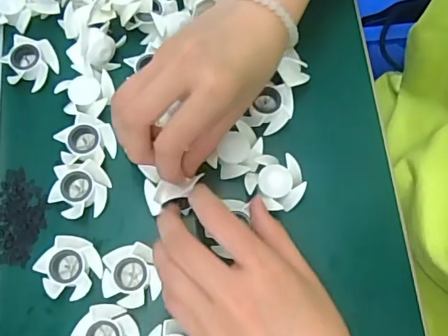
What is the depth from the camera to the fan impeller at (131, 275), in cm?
32.6
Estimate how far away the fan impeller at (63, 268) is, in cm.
32.9
